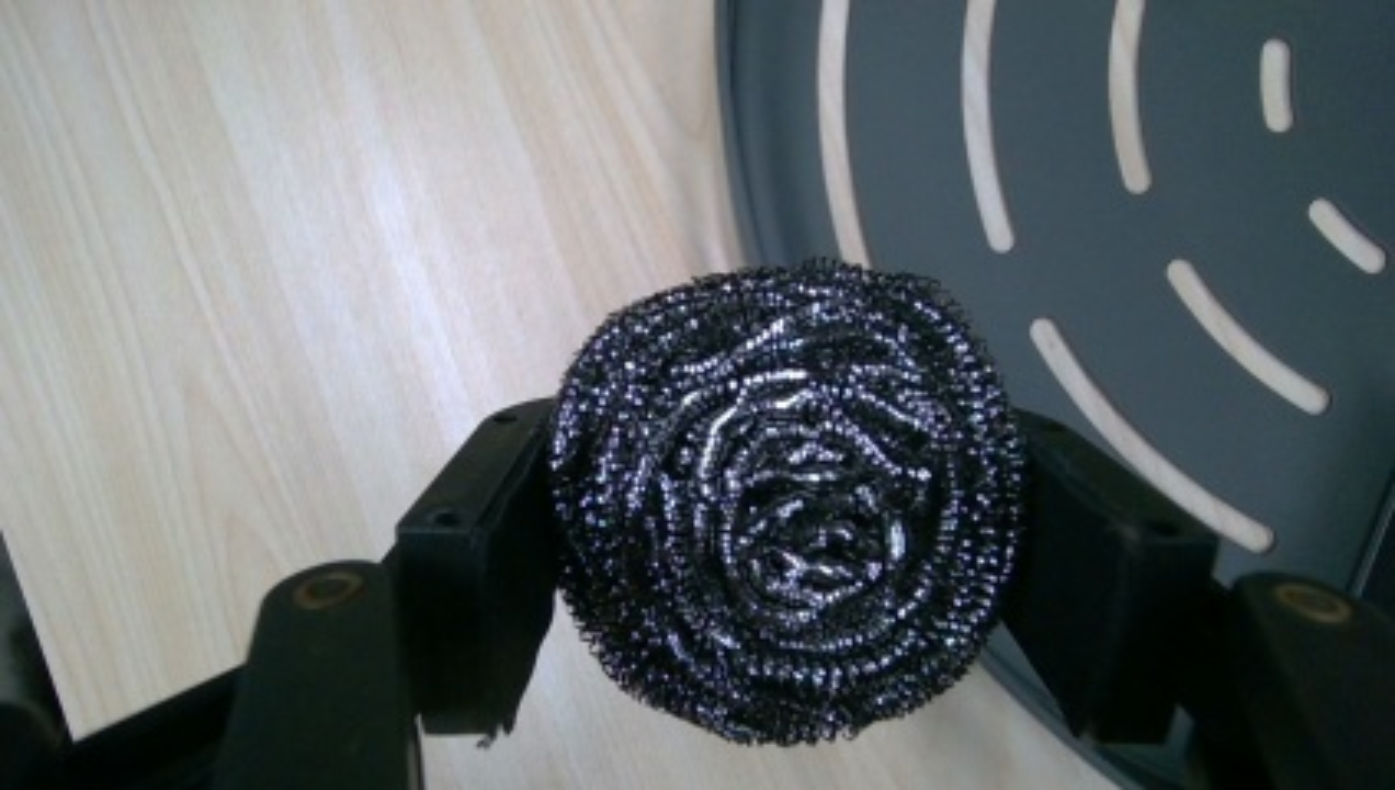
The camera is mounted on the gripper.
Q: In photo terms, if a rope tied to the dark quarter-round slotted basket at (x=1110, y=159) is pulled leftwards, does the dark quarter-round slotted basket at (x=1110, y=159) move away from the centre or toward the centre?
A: toward the centre
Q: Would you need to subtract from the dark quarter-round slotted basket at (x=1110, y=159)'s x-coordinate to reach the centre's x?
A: yes
